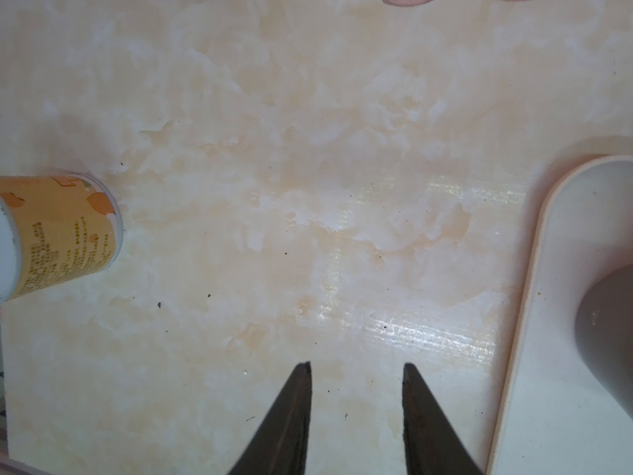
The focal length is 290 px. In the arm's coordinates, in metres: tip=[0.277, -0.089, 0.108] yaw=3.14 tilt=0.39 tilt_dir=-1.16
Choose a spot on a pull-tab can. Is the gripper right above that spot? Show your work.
Pull-tab can: at (34, 233)
Where the gripper would land: (380, 276)
Gap right in the image ~ -0.198 m
Gap up in the image ~ 0.032 m
Image right, in the arm's axes = (cos(yaw), sin(yaw)) = (cos(3.14), sin(3.14)) = (-1.000, 0.002)
Image up, in the arm's axes = (-sin(yaw), cos(yaw)) = (-0.002, -1.000)
Move = gap right * image right + gap up * image up = -0.198 * (-1.000, 0.002) + 0.032 * (-0.002, -1.000) = (0.198, -0.032) m
New position = tip + move = (0.277, -0.089) + (0.198, -0.032) = (0.475, -0.121) m
Length of the move = sqrt(0.198**2 + (-0.032)**2) = 0.201 m
Lined up (within 0.02 m)? 0.201 >= 0.02, so no
